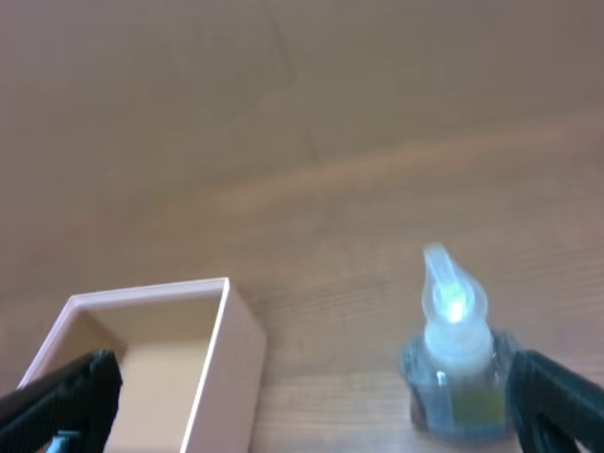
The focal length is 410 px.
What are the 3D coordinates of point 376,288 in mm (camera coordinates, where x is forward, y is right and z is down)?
(451, 83, 69)

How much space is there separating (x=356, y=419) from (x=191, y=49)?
491 millimetres

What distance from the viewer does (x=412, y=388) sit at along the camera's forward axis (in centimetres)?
28.2

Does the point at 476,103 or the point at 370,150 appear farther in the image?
the point at 370,150

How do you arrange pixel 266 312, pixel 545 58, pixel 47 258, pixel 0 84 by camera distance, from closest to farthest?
pixel 266 312 → pixel 545 58 → pixel 0 84 → pixel 47 258

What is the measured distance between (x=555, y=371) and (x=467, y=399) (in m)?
0.221

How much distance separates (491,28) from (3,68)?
67.0cm

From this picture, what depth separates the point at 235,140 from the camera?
0.647 meters

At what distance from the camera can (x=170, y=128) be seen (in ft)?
2.099

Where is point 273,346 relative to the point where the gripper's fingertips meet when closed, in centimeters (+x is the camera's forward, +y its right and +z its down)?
(34.3, -3.1, 9.4)

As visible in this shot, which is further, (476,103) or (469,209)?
(476,103)

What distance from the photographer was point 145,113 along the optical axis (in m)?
0.622

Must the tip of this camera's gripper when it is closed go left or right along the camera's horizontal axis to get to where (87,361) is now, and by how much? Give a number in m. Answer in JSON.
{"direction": "left", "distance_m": 0.046}

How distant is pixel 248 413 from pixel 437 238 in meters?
0.278

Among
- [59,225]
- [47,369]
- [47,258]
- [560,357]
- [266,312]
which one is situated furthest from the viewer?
[59,225]

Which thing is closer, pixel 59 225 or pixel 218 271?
pixel 218 271

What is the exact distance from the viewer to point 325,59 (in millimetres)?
545

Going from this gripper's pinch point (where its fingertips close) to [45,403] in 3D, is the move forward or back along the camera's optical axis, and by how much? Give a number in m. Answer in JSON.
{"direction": "back", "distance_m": 0.023}

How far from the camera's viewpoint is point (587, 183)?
1.519ft

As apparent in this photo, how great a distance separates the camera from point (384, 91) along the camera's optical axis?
57.1 centimetres

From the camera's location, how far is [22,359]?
536 mm

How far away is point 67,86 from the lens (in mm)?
598

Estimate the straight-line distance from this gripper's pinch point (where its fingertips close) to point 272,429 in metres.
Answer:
0.322

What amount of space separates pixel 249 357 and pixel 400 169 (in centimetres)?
33.5

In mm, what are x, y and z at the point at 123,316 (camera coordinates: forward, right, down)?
(448, -195, 98)

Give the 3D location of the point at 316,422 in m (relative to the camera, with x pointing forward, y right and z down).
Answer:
(0.369, 0.013, 0.177)

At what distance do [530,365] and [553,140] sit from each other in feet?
1.789
